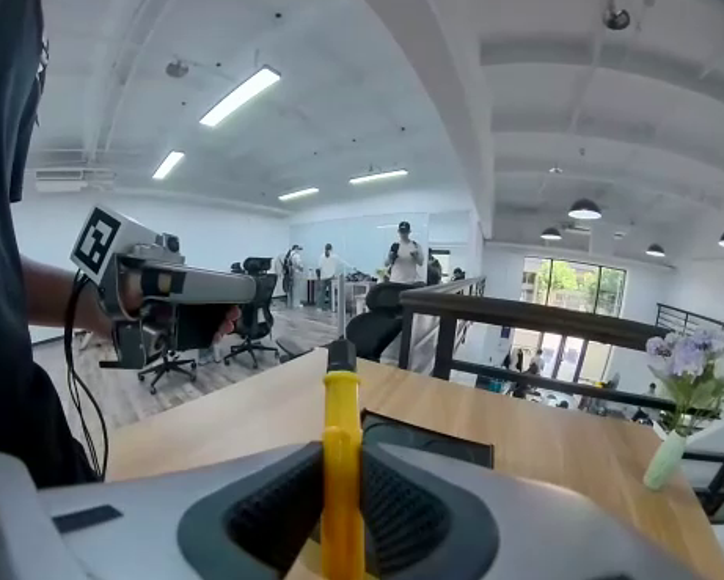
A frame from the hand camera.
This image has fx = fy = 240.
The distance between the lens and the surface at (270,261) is 93.0 in.
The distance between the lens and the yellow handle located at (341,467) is 3.6 in.
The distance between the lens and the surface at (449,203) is 199.3 in.
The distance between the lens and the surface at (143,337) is 6.6 in.
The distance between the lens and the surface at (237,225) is 214.5 in.
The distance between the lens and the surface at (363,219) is 226.9 in.
